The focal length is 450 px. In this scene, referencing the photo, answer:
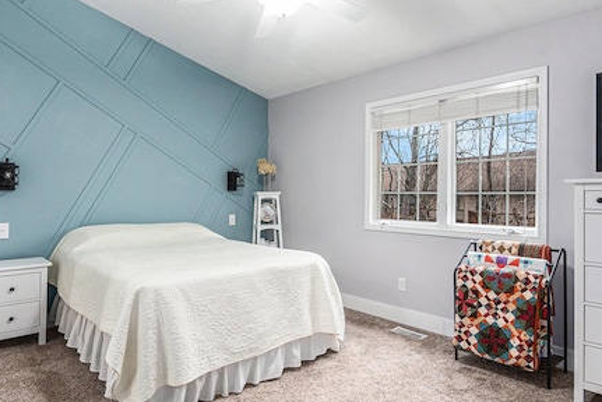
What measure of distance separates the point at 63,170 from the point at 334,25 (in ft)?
8.28

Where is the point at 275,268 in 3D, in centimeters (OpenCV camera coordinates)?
(-16, 43, 287)

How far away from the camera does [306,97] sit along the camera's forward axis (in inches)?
187

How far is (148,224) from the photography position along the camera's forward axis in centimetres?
412

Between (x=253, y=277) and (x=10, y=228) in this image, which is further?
(x=10, y=228)

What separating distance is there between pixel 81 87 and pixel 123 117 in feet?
1.41

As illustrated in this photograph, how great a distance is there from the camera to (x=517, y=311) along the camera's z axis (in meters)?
2.80

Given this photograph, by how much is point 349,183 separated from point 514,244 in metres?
1.64

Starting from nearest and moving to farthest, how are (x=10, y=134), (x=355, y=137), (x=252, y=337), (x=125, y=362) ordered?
(x=125, y=362) → (x=252, y=337) → (x=10, y=134) → (x=355, y=137)

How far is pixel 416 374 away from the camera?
2.88 metres

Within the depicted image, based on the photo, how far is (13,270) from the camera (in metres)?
3.05

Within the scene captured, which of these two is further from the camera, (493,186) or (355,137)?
(355,137)

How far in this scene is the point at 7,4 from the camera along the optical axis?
3345 mm

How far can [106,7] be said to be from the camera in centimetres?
375

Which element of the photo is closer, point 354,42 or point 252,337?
point 252,337

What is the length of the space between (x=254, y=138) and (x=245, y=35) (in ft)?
4.75

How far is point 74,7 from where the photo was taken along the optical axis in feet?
12.1

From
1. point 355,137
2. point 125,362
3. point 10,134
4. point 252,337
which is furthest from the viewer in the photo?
point 355,137

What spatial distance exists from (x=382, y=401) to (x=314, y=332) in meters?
0.69

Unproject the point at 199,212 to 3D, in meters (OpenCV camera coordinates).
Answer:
(-1.06, 0.12, 4.59)

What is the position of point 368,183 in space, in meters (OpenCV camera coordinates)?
(0.61, -0.17, 4.18)

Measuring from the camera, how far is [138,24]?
395 centimetres

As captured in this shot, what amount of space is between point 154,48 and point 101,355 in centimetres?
283
